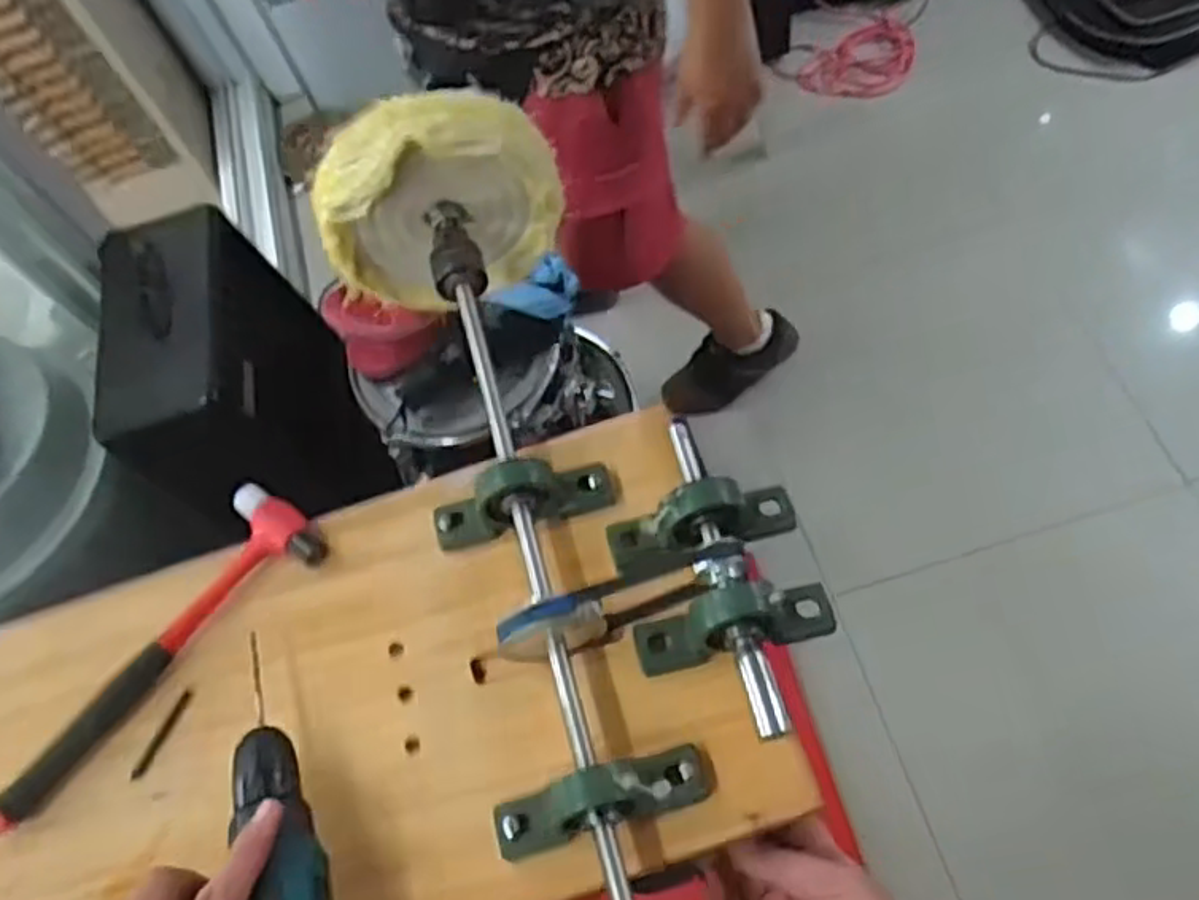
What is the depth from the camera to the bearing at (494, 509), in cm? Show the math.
Edge pixels: (433, 522), (609, 470)
Actual size across the line of sight ~ 12.3 cm
Size in pixels = sqrt((609 - 433)**2 + (522 - 470)**2) = 184 px
Focal length ~ 920 px
Depth = focal length * actual size / size in pixels = 920 * 12.3 / 184 = 61.5 cm
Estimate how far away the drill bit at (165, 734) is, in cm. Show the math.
Edge pixels: (191, 688), (133, 781)
Actual size across the line of sight ~ 7.1 cm
Size in pixels = sqrt((191 - 133)**2 + (781 - 688)**2) = 110 px
Depth = focal length * actual size / size in pixels = 920 * 7.1 / 110 = 59.4 cm
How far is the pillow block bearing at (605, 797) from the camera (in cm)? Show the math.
Edge pixels: (495, 832), (712, 763)
Actual size across the line of sight ~ 12.7 cm
Size in pixels = sqrt((712 - 495)**2 + (832 - 763)**2) = 228 px
Depth = focal length * actual size / size in pixels = 920 * 12.7 / 228 = 51.2 cm
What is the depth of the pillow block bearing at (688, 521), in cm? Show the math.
Edge pixels: (607, 540), (788, 495)
Actual size across the line of sight ~ 12.0 cm
Size in pixels = sqrt((788 - 607)**2 + (540 - 495)**2) = 187 px
Depth = focal length * actual size / size in pixels = 920 * 12.0 / 187 = 59.0 cm
